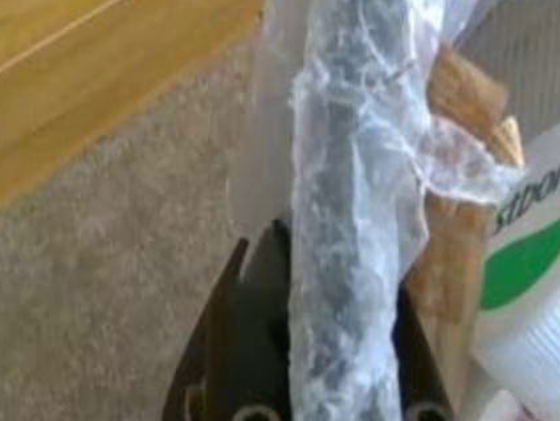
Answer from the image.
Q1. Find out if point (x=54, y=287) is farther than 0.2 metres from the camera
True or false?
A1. True.

